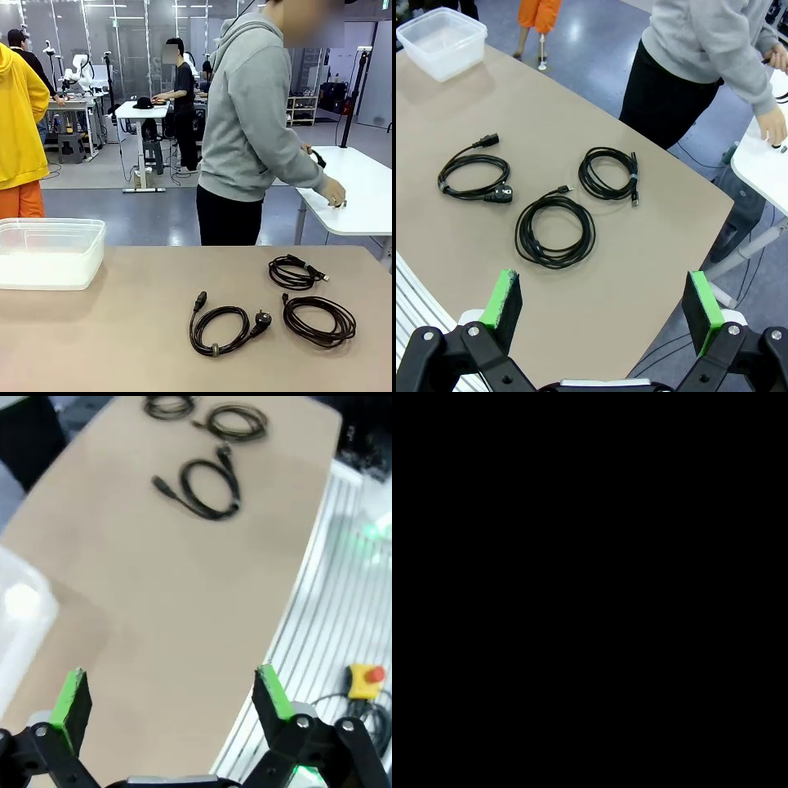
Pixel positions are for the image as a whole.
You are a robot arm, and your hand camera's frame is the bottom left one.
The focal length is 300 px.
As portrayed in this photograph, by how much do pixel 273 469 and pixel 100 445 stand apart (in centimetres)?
40.8

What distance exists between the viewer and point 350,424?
1459mm

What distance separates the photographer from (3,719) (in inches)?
17.03

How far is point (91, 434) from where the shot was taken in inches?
24.78

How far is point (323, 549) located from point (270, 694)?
0.698 metres

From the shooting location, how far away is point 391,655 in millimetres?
654

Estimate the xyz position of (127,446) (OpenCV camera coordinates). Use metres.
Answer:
(-0.153, -0.340, 0.618)

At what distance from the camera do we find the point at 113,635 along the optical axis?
493mm

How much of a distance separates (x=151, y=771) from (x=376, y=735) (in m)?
0.559

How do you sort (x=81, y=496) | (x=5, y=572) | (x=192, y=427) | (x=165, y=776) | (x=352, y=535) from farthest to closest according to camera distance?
(x=352, y=535)
(x=192, y=427)
(x=81, y=496)
(x=5, y=572)
(x=165, y=776)

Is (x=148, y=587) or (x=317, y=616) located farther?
(x=317, y=616)

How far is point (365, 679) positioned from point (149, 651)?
18.75 inches

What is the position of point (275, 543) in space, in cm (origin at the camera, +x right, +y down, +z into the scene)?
(15.6, -9.4, 55.9)

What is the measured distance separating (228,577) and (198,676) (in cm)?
18.3

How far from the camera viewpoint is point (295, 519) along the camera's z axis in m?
0.579

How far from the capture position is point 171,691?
1.548ft

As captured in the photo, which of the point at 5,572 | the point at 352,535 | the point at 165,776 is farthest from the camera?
the point at 352,535

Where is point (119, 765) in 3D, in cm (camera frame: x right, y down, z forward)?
(-12.5, 29.5, 43.1)

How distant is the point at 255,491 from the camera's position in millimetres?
593

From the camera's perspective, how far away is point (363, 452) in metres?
1.675

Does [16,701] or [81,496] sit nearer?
[16,701]

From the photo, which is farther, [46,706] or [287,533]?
[287,533]

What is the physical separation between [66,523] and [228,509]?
328mm
